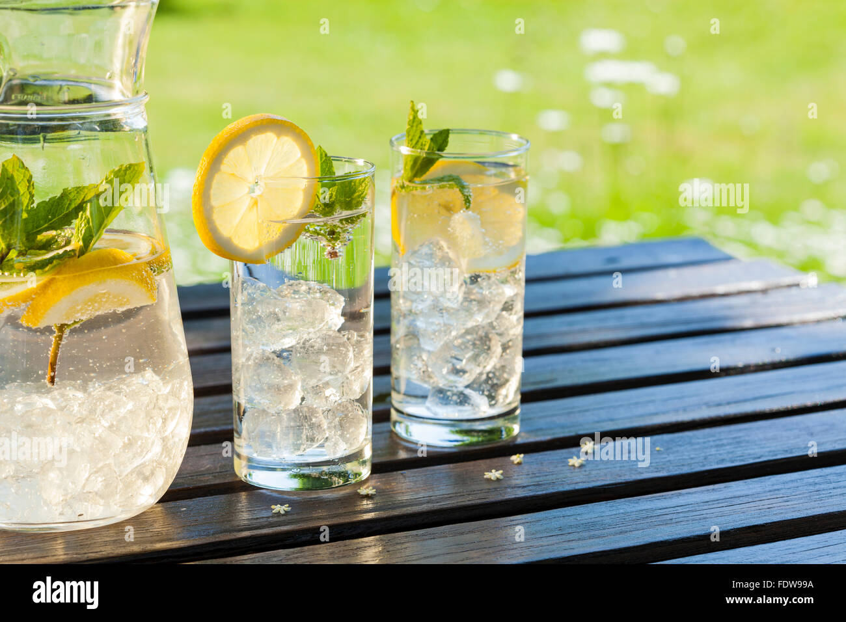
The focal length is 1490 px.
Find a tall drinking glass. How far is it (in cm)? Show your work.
Pixel: (309, 347)
Endpoints: (286, 489), (337, 157)
Apparent size = sqrt((337 - 286)**2 + (489 - 157)**2) = 336 px
Real size ~ 15.3 cm
Depth = focal length * real size / apparent size = 1490 * 15.3 / 336 = 67.8 cm
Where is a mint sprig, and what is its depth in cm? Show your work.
Pixel: (336, 205)
Endpoints: (325, 149), (332, 257)
Apparent size = sqrt((332 - 325)**2 + (257 - 149)**2) = 108 px
Real size ~ 4.9 cm
Depth = focal length * real size / apparent size = 1490 * 4.9 / 108 = 67.6 cm
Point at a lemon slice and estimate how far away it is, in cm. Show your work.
Pixel: (254, 189)
Endpoints: (227, 258), (282, 120)
Apparent size = sqrt((282 - 227)**2 + (258 - 120)**2) = 149 px
Real size ~ 6.6 cm
Depth = focal length * real size / apparent size = 1490 * 6.6 / 149 = 66.0 cm
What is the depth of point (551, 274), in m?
0.990
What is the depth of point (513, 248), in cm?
73.4
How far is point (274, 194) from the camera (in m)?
0.659
